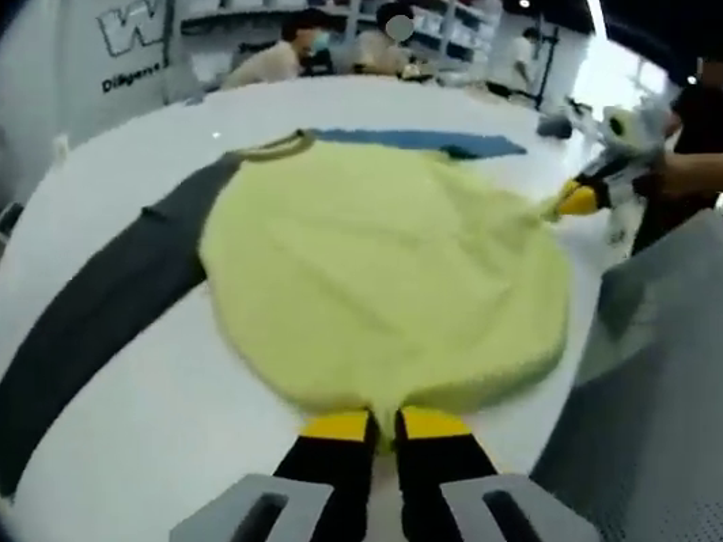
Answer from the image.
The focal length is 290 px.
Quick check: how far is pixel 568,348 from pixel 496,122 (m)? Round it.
roughly 0.78 metres
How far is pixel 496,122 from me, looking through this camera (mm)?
roughly 718 millimetres
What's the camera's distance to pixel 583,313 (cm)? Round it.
roughly 20 centimetres
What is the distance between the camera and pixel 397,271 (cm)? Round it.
roughly 21 centimetres
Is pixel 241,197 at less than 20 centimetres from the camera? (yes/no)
no
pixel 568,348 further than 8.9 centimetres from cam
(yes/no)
yes
